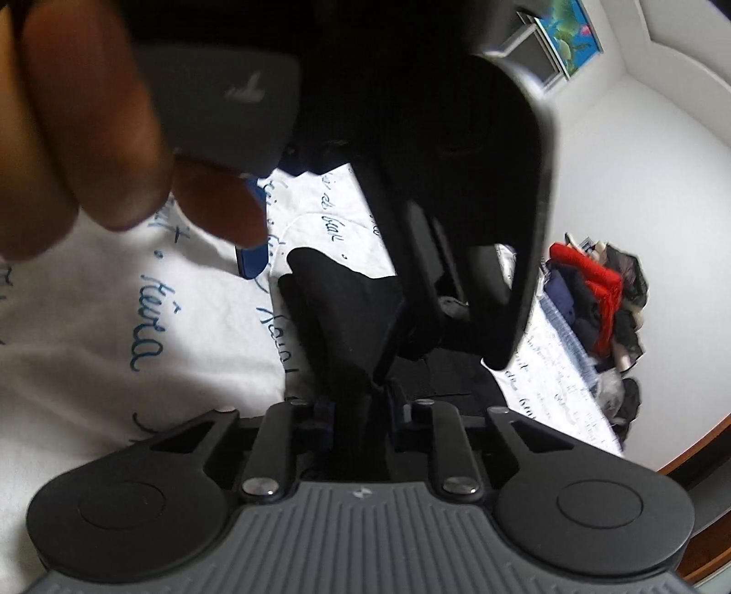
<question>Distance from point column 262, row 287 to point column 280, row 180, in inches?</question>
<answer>It comes to 5.9 in.</answer>
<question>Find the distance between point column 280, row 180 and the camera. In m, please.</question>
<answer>Its depth is about 0.305 m.</answer>
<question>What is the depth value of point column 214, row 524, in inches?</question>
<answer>Around 1.7 in.</answer>
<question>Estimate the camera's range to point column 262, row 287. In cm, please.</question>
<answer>The depth is 20.2 cm.</answer>
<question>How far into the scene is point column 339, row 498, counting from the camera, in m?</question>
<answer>About 0.054 m from the camera.</answer>
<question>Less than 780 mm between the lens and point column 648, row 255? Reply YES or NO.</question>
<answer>NO</answer>
